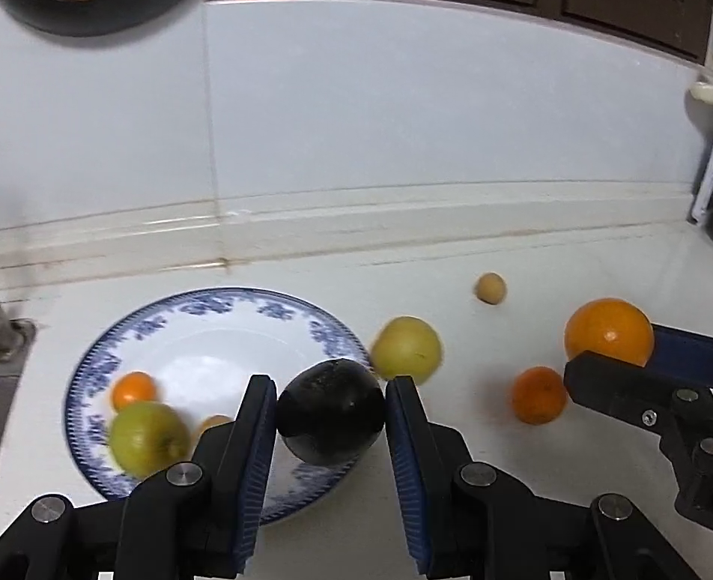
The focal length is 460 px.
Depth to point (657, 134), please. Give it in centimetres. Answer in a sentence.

From the viewpoint of this photo, point (657, 134) is 51.4cm away.

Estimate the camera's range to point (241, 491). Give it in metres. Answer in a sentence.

Seen from the camera, point (241, 491) lies at a depth of 0.076m.

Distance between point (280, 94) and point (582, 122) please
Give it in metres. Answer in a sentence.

Taking depth into account, point (280, 94) and point (582, 122) are 0.351m apart.

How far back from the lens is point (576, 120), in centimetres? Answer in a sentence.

Point (576, 120) has a depth from the camera of 46.8cm.

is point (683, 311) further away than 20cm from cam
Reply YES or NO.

YES

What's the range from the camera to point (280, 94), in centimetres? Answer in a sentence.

From the lens, point (280, 94) is about 37.1cm away.

